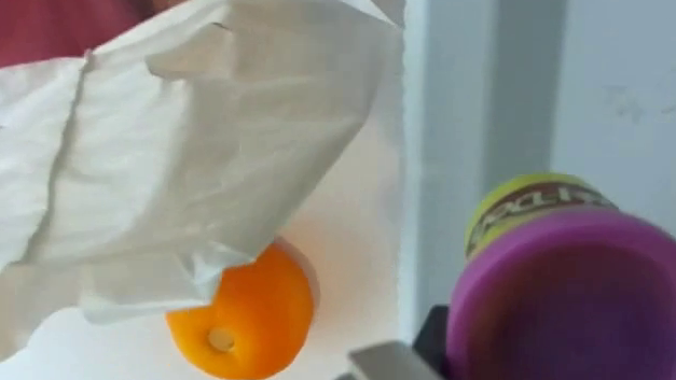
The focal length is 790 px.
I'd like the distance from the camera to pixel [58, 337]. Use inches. 19.2 in
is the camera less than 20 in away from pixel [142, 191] yes
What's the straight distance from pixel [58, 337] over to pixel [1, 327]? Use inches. 8.9 in
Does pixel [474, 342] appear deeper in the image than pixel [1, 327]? no
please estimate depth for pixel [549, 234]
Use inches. 5.0 in
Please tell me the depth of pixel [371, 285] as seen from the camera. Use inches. 16.3 in
